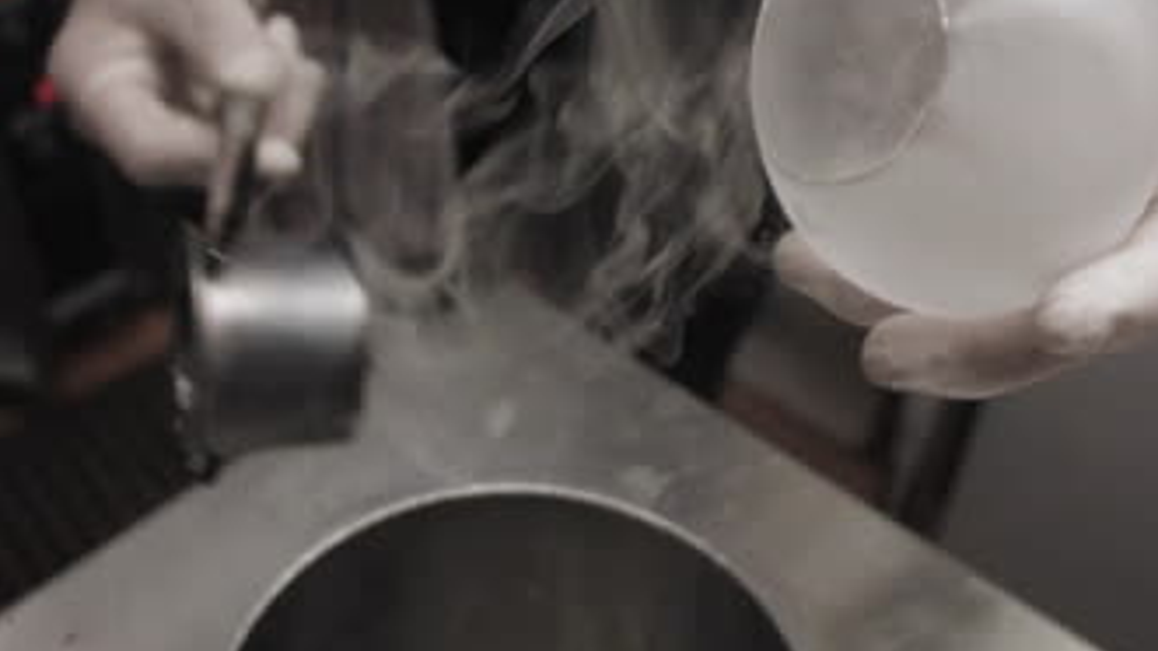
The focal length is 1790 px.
Input: Judging by the image, how wide do you think the small metal saucepan is? A rough figure will do.
Output: Approx. 8 centimeters.
Input: Give the 3D distance separating the white latex glove seen at 176,22 and the small metal saucepan seen at 267,348. A rough figure will do.
Output: Approx. 18 centimeters.
Input: How far off is the small metal saucepan from whoever took this picture? A rough figure will do.
Output: Approx. 53 centimeters.
